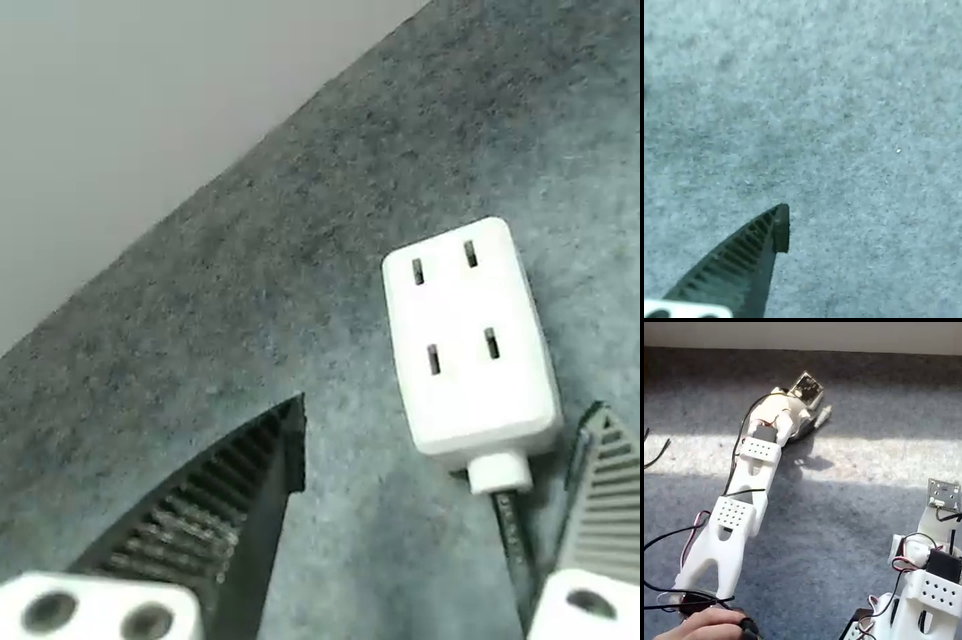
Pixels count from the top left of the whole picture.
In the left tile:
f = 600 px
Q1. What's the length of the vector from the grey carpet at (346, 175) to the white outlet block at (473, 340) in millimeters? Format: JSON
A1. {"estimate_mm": 87}

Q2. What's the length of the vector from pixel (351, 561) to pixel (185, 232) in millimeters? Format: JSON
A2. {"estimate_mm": 124}

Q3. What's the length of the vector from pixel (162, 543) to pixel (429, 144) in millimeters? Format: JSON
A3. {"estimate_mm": 131}

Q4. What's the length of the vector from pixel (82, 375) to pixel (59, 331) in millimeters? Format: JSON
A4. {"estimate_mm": 26}

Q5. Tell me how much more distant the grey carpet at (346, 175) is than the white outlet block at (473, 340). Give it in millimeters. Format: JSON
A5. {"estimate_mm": 70}

